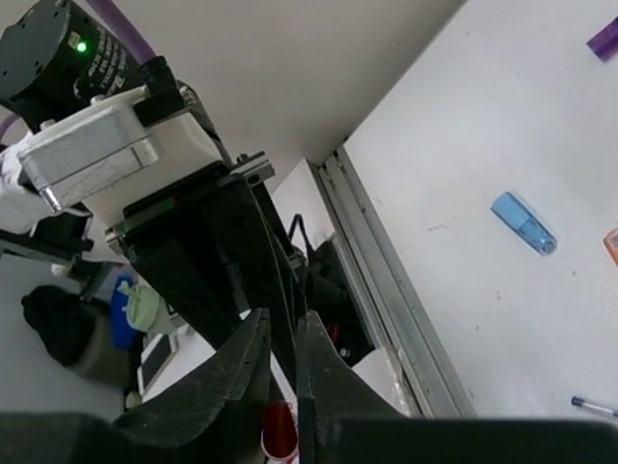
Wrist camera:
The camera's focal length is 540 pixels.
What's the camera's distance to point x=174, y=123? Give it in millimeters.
219 millimetres.
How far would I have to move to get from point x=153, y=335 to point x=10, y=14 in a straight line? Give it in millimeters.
707 millimetres.
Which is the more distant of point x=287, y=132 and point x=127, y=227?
Point x=287, y=132.
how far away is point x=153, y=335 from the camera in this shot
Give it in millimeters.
1157 millimetres.
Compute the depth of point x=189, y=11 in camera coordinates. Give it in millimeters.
724 millimetres.
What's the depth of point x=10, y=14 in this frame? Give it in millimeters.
648 millimetres.
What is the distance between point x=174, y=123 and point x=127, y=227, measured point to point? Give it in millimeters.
49 millimetres.
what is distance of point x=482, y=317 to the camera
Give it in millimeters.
557 millimetres.
